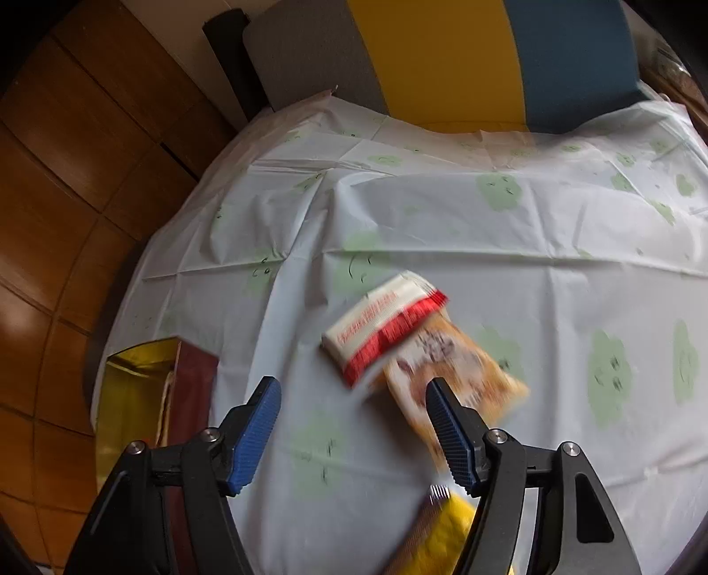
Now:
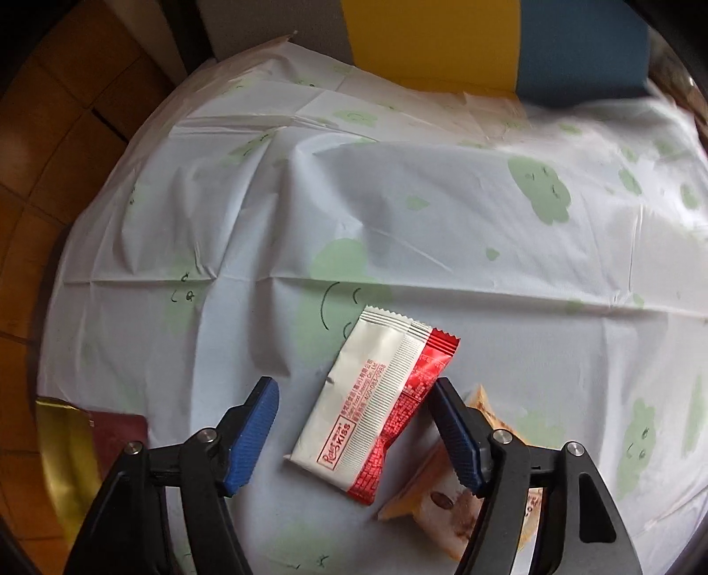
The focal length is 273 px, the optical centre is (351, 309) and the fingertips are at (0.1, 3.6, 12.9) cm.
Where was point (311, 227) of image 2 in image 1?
[346, 225]
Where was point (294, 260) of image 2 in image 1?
[336, 243]
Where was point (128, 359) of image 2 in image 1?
[210, 319]
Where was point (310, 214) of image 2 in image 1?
[346, 219]
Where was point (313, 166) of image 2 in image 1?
[350, 192]
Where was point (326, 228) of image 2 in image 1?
[355, 226]
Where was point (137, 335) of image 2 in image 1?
[221, 301]
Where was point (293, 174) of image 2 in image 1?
[336, 197]
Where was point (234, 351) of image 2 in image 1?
[294, 299]
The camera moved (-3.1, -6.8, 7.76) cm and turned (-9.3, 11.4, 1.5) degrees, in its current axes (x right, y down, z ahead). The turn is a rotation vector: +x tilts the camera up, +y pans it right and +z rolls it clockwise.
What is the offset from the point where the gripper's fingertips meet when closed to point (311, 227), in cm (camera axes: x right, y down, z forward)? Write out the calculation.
In image 1: (346, 225)
Lens distortion: small
Corrected for the turn = (346, 225) rotated by (9.3, -11.4, -1.5) degrees = (285, 171)
Disparity in y = 171 - 227 = -56 px
Pixels from centre = 171 - 309 = -138 px
Depth = (focal length × move down - pixels from centre × move ahead) / disparity = (273 × (-6.8) - (-138) × 7.76) / (-56) = (-1856.4 - (-1070.88)) / (-56) = -785.52 / (-56) = 14.0 cm
Right of the camera ≈ -2.2 cm
Down from the camera ≈ -4.4 cm
Offset = (right, down, depth) - fingertips = (-2.2, -4.4, 14.0) - (0.1, 3.6, 12.9) = (-2.3, -8.0, 1.1) cm
If I closed now, would that point be between the fingertips? no
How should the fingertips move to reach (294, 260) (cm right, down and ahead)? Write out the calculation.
In image 1: (336, 243)
Lens distortion: small
Corrected for the turn = (336, 243) rotated by (9.3, -11.4, -1.5) degrees = (275, 192)
Disparity in y = 192 - 260 = -68 px
Pixels from centre = 192 - 309 = -117 px
Depth = (focal length × move down - pixels from centre × move ahead) / disparity = (273 × (-6.8) - (-117) × 7.76) / (-68) = (-1856.4 - (-907.92)) / (-68) = -948.48 / (-68) = 13.9 cm
Right of the camera = (x - centre x) × depth / focal length = (294 - 351) × 13.9 / 273 = -2.9 cm
Down from the camera = (y - centre y) × depth / focal length = (260 - 309) × 13.9 / 273 = -2.5 cm
Offset = (right, down, depth) - fingertips = (-2.9, -2.5, 13.9) - (0.1, 3.6, 12.9) = (-3.0, -6.1, 1.0) cm
If I closed now, would that point be between the fingertips? no
